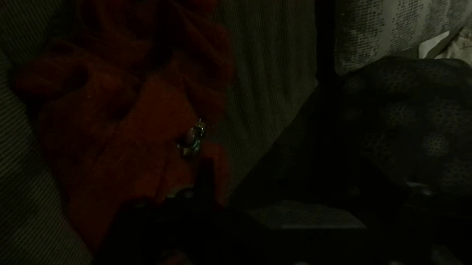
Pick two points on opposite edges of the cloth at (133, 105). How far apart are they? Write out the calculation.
Physical span ≈ 34.8 cm
Edge pixels: (41, 145), (231, 64)
Span in pixels = sqrt((231 - 41)^2 + (145 - 64)^2) = 207 px
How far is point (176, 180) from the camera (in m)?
0.480
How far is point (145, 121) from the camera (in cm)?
39.4
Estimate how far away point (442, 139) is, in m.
0.521
